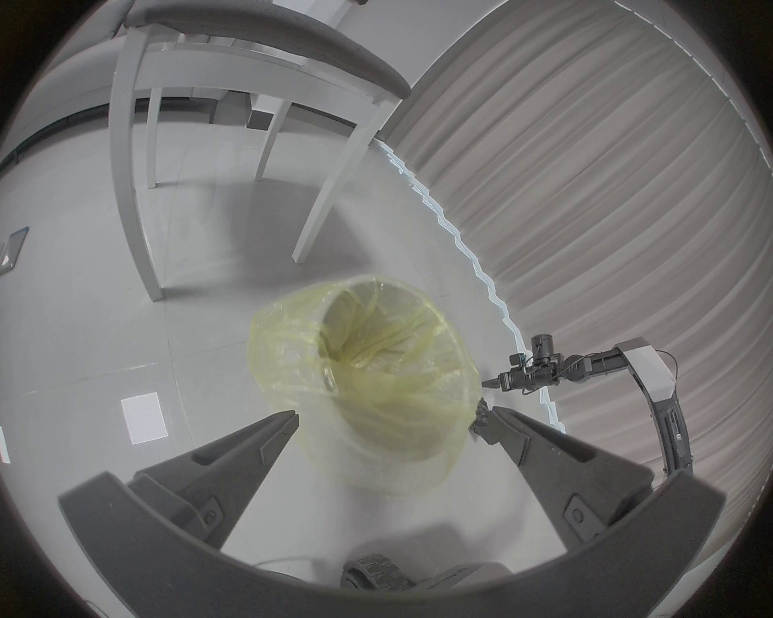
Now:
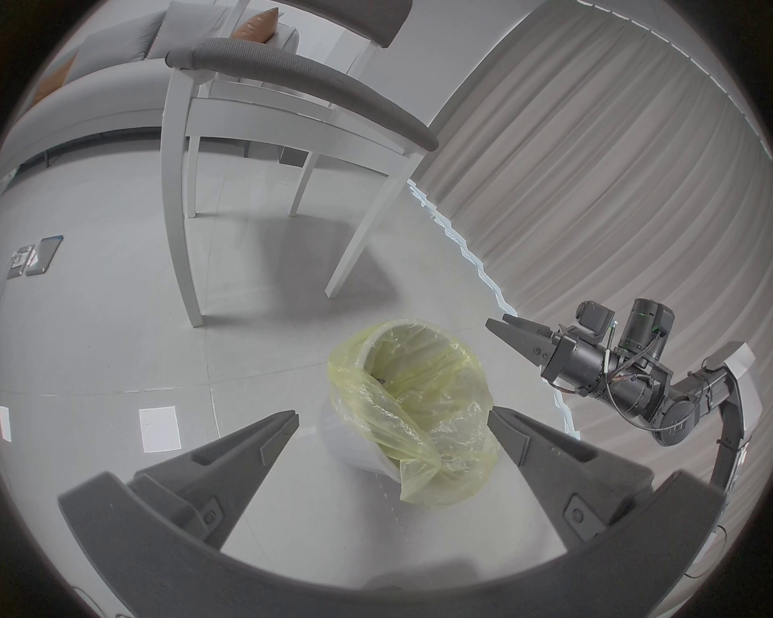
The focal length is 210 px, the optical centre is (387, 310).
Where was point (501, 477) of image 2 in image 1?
[481, 443]
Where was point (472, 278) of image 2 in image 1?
[450, 245]
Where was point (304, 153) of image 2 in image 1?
[270, 115]
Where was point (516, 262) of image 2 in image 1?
[494, 231]
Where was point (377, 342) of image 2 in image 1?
[339, 299]
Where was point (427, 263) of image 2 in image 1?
[402, 229]
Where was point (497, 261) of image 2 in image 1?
[475, 229]
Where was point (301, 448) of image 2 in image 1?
hidden
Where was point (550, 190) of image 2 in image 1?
[532, 160]
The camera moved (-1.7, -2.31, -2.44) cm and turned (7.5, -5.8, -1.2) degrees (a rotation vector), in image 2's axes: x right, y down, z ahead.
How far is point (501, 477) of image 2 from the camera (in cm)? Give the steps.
Same point in image 1: (481, 443)
Lens distortion: too large to triangulate
Estimated depth: about 50.6 cm
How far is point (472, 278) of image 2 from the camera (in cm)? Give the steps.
Same point in image 1: (450, 245)
Lens distortion: small
Corrected for the turn = (450, 245) rotated by (-7.5, 5.8, 1.2) degrees = (473, 274)
Disparity in y = 274 - 278 = -4 px, too small to triangulate
Estimated depth: about 125.6 cm
